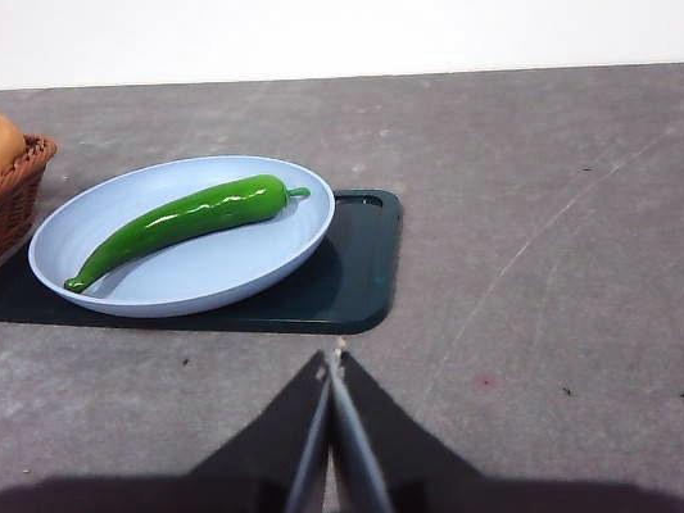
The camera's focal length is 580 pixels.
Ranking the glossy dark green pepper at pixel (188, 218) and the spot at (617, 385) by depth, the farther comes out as the glossy dark green pepper at pixel (188, 218).
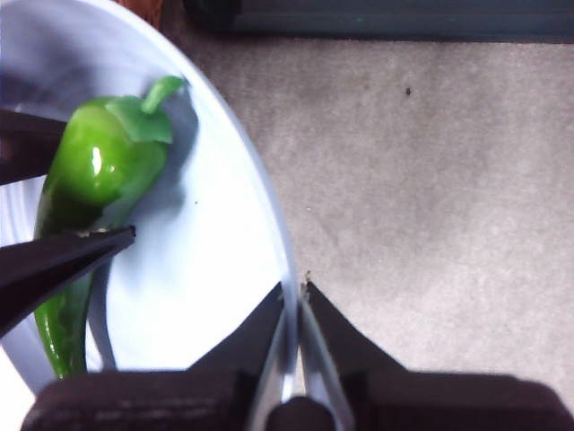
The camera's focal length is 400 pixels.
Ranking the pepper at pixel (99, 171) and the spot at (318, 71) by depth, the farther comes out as the spot at (318, 71).
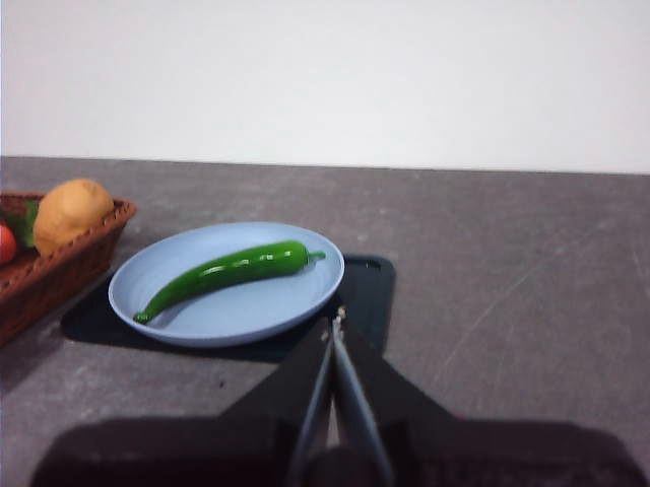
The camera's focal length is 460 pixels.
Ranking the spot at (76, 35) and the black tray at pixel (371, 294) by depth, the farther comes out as the spot at (76, 35).
